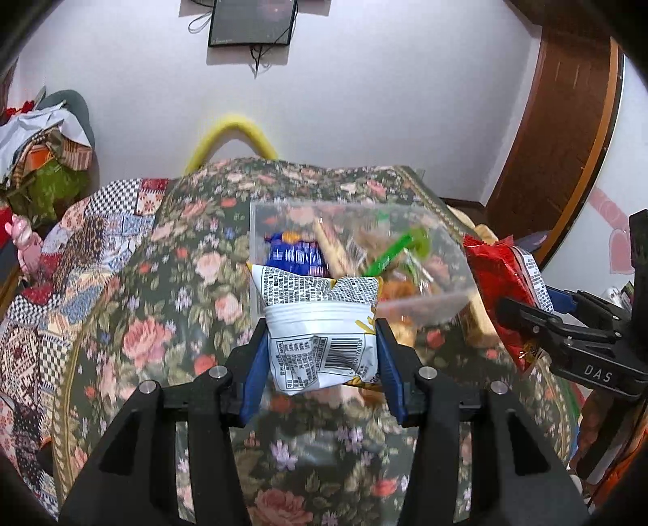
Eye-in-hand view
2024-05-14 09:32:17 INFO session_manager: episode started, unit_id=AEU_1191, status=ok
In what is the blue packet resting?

The blue packet is in a clear plastic container.

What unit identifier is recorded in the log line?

AEU_1191

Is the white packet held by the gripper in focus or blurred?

It is mostly in focus.

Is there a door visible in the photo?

Yes, a brown door is visible on the right.

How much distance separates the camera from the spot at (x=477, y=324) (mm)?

254

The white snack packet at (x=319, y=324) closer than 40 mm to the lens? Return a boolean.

false

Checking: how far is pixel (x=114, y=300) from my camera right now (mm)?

260

